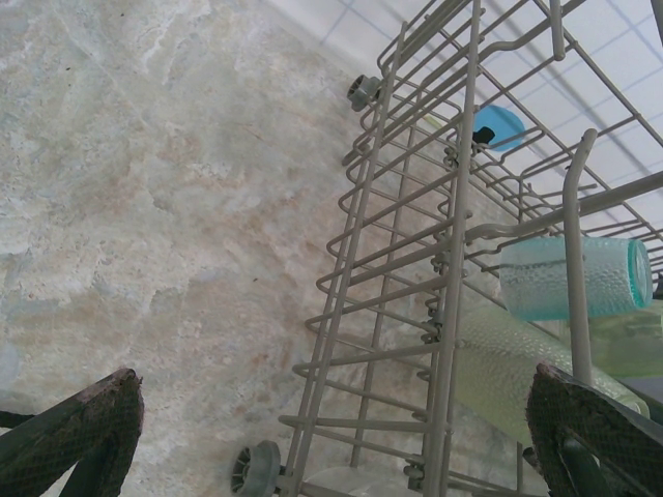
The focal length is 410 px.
How much farther away does point [264, 23] sit than point [79, 440] in cm? Number only.
Answer:
30.4
I want to know how far point [160, 339] is from the camera. Answer in cm. Number only.
Answer:
24.1
Checking: how far is point [91, 378] from my camera right now in cm? Number only.
Answer:
21.6
